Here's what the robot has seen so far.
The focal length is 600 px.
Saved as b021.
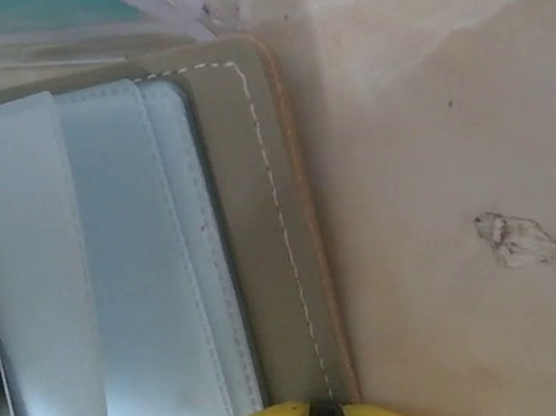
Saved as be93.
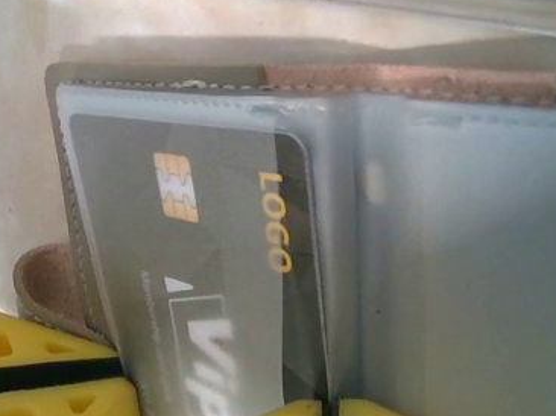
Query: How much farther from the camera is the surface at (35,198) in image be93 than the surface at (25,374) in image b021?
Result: 0.048 m.
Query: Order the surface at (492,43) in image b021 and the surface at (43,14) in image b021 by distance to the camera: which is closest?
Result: The surface at (492,43) in image b021.
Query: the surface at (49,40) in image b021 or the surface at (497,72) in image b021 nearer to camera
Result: The surface at (497,72) in image b021.
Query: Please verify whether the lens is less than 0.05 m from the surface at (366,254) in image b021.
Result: No.
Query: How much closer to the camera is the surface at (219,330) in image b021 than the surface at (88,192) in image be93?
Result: 0.024 m.
